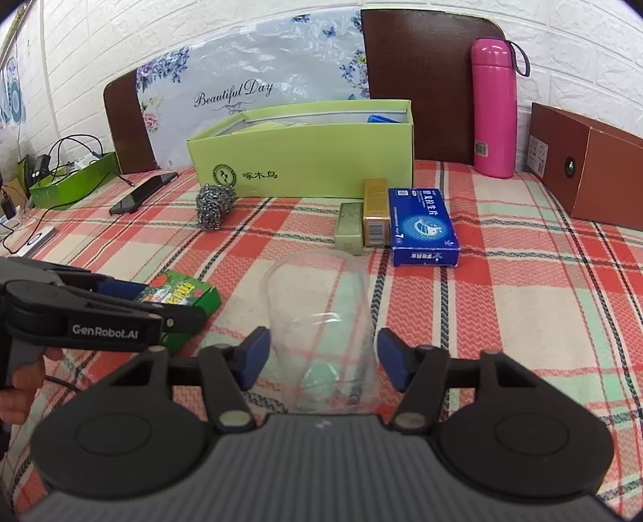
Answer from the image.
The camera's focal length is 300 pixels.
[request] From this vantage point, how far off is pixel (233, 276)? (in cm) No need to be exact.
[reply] Its depth is about 25 centimetres.
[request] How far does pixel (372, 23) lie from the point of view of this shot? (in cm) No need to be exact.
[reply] 33 centimetres.
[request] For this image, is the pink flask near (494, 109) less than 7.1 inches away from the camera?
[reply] No
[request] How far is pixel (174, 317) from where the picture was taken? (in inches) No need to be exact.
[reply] The camera is 7 inches from pixel (174, 317).
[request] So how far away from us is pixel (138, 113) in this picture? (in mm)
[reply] The depth is 527 millimetres.
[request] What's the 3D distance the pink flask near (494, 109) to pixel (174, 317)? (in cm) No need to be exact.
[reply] About 42 centimetres, straight-line.
